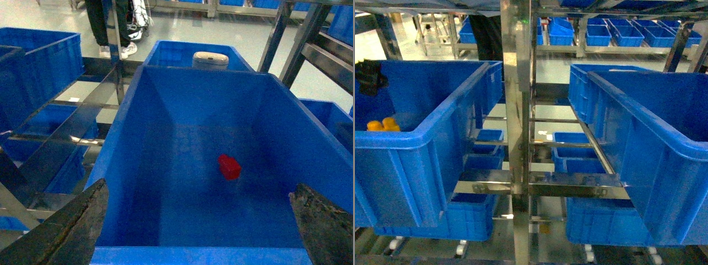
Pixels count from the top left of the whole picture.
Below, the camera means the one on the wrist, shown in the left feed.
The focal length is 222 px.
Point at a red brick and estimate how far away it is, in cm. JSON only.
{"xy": [229, 167], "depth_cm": 48.5}
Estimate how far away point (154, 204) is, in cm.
43.4
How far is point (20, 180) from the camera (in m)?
0.392
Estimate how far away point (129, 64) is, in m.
1.004
